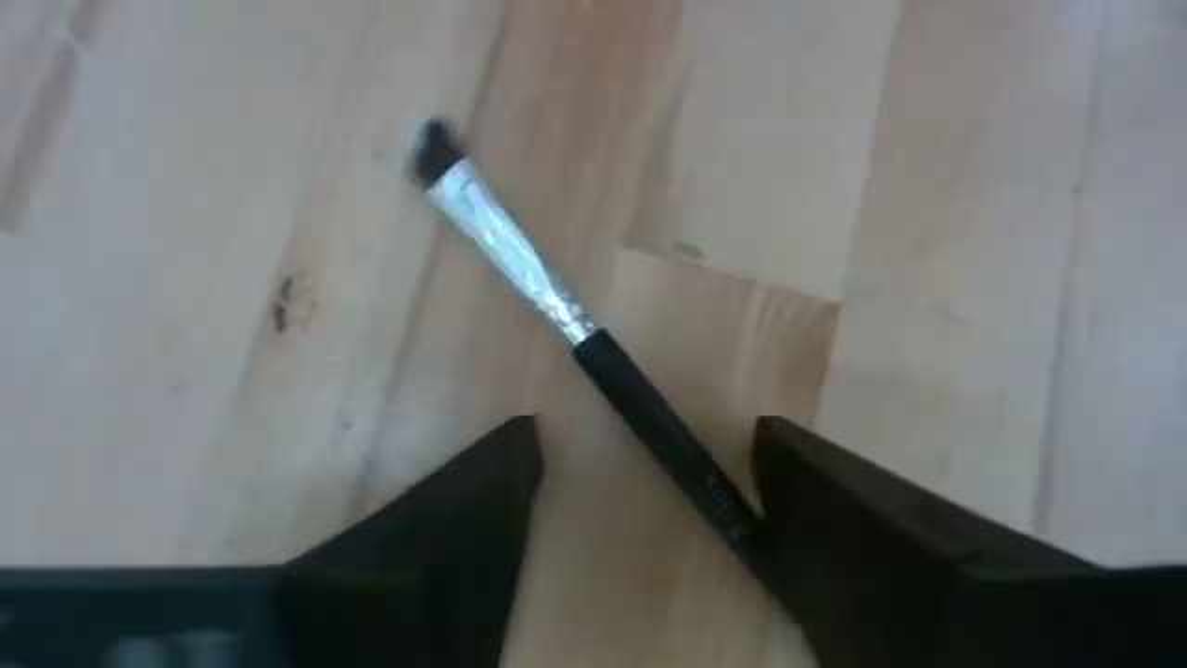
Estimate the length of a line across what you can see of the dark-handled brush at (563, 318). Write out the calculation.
Physical span ~ 8.8 cm
Endpoints: (419, 138), (758, 560)
Span in the image = sqrt((758 - 419)**2 + (560 - 138)**2) = 541 px
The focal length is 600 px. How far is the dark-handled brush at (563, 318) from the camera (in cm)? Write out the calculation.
Distance = focal length * physical span / span in the image = 600 * 8.8 / 541 = 9.8 cm
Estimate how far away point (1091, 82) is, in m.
0.108
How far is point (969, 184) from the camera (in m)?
0.104
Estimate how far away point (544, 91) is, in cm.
10.2
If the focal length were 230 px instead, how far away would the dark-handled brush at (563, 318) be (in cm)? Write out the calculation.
Distance = focal length * physical span / span in the image = 230 * 8.8 / 541 = 3.7 cm
